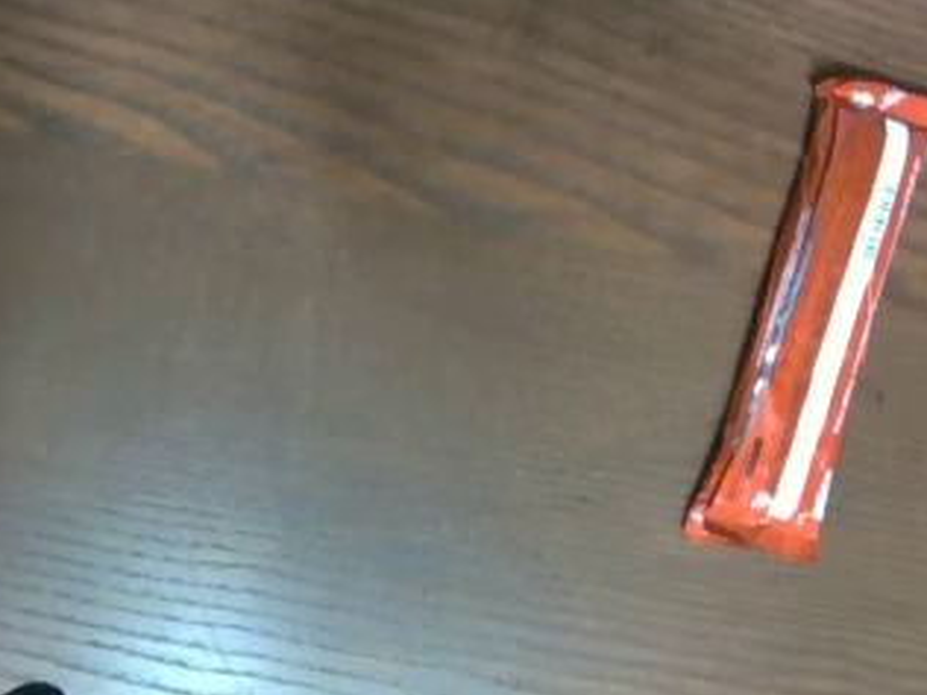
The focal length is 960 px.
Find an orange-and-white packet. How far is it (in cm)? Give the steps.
Position in the image: (761, 502)
Opposite edges: (749, 543), (888, 83)
Apparent size = √((888 − 749)² + (543 − 83)²) = 481 px
Actual size ≈ 17.8 cm
Distance = focal length × actual size / apparent size = 960 × 17.8 / 481 = 35.5 cm
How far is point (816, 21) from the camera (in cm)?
36.0
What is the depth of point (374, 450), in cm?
33.6
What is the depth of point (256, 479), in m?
0.329
